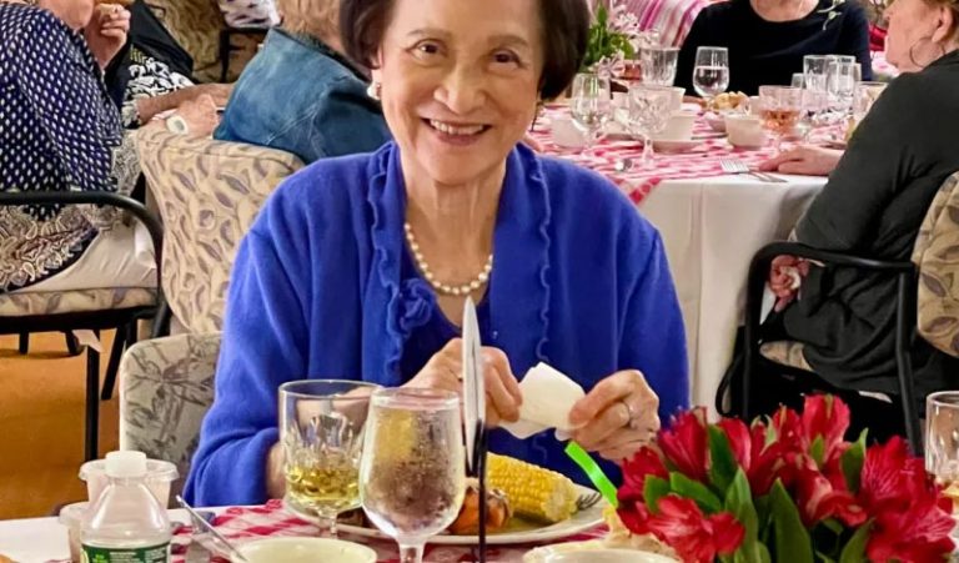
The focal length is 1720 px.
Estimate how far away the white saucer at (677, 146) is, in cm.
411.3
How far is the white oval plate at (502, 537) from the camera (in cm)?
152.5
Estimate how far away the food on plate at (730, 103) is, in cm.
499.2
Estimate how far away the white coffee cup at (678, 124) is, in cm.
416.8
